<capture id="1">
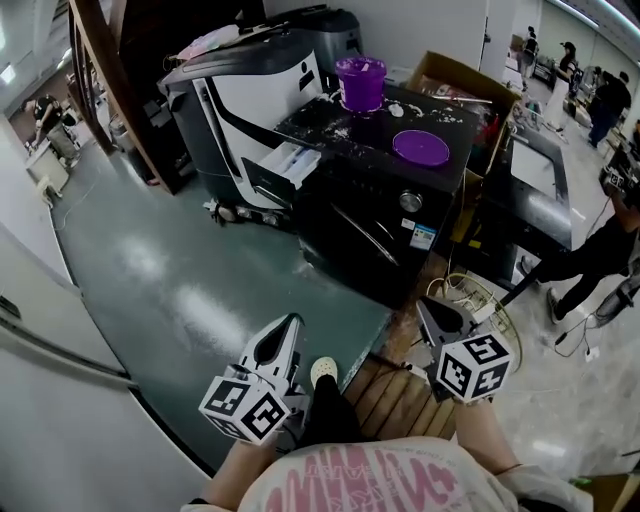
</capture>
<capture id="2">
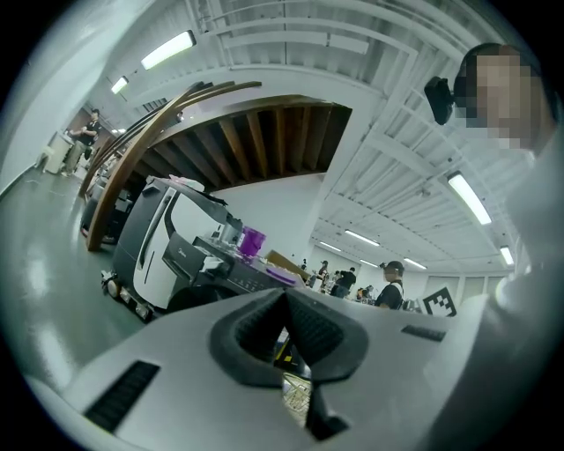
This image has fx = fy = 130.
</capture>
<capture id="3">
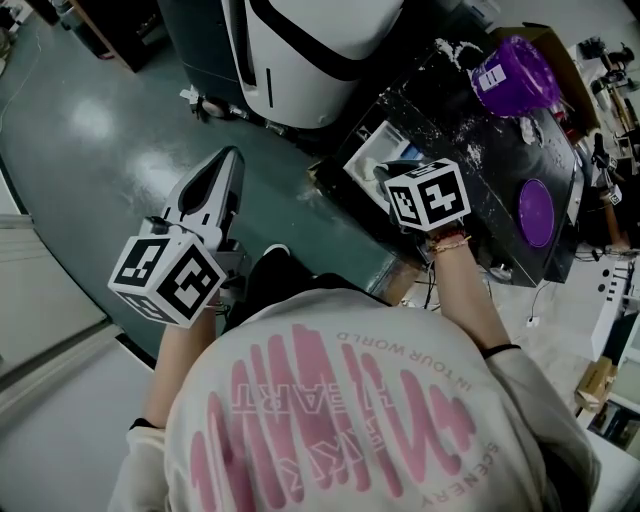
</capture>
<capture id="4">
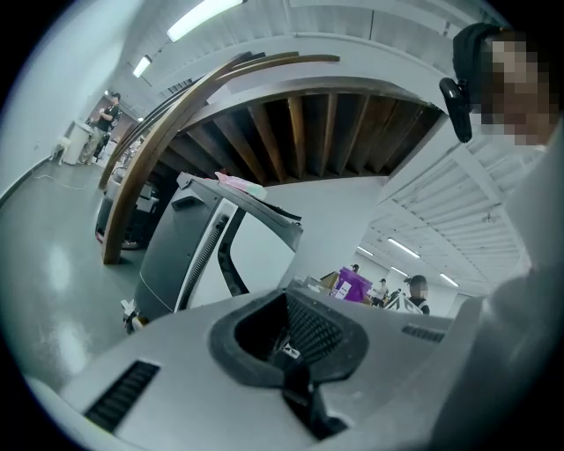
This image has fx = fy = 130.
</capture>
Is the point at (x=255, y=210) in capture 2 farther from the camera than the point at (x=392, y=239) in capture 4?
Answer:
no
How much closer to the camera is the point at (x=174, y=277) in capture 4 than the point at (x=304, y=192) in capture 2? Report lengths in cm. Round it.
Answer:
169 cm
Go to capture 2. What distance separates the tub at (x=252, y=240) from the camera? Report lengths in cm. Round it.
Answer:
80 cm
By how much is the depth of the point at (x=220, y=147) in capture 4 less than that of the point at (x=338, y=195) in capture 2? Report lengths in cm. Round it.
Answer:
162 cm
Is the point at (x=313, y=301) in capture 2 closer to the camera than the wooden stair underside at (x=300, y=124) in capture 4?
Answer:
yes
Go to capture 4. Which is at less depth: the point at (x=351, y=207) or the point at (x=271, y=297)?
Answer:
the point at (x=271, y=297)
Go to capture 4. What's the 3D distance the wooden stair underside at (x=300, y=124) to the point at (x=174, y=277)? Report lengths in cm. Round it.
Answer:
134 cm
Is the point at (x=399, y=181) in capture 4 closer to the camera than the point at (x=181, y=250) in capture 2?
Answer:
no
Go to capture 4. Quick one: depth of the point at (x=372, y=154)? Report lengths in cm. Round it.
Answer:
137 cm
